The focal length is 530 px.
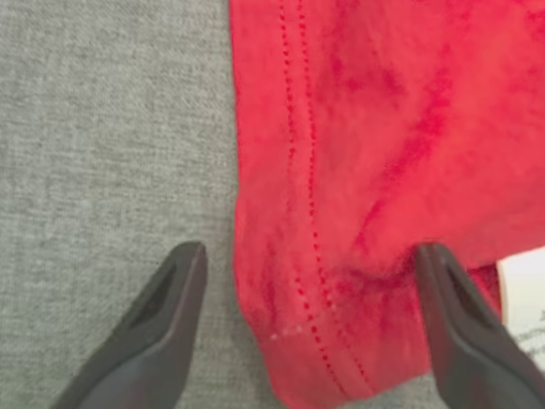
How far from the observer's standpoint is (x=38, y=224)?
10.9 cm

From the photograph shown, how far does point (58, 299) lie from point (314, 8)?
90 millimetres

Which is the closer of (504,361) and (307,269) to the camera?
(504,361)

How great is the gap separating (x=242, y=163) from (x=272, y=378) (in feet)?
0.15

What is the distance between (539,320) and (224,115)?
0.289ft

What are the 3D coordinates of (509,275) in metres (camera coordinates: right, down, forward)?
(0.054, 0.016, 0.115)

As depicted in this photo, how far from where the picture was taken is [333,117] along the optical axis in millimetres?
118

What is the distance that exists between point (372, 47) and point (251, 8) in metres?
0.03

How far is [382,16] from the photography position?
0.405ft

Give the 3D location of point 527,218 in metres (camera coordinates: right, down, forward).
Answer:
(0.057, 0.003, 0.114)

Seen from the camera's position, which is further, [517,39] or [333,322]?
[517,39]

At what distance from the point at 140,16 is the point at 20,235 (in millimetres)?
57

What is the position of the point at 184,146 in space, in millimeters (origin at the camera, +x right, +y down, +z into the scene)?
(-20, -13, 119)

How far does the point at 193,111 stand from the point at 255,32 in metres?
0.03

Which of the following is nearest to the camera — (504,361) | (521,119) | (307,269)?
(504,361)

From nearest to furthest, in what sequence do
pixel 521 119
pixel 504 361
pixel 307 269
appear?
pixel 504 361
pixel 307 269
pixel 521 119

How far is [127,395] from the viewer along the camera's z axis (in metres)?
0.07

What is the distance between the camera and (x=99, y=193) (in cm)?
11.3

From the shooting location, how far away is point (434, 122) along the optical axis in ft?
0.39

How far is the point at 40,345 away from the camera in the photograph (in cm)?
10.4

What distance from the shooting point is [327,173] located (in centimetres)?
11.0

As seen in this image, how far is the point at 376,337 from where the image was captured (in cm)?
10.4

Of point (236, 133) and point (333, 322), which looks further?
point (236, 133)
